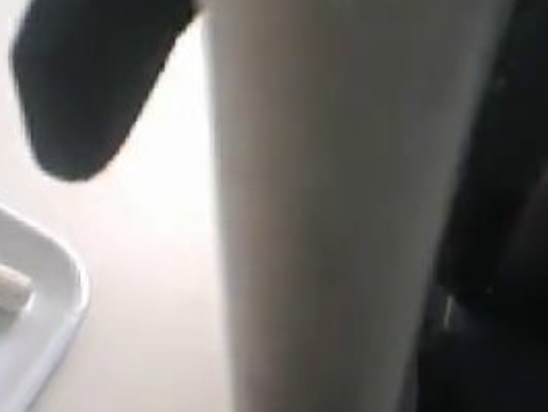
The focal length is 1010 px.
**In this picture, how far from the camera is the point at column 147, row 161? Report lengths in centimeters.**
Approx. 47.5 cm

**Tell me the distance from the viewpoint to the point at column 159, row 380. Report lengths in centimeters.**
Approx. 40.0 cm

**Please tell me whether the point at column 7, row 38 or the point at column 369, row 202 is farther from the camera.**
The point at column 7, row 38

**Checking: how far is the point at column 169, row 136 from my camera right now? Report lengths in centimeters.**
Approx. 49.2 cm

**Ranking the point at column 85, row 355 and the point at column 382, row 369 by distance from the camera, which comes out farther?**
The point at column 85, row 355

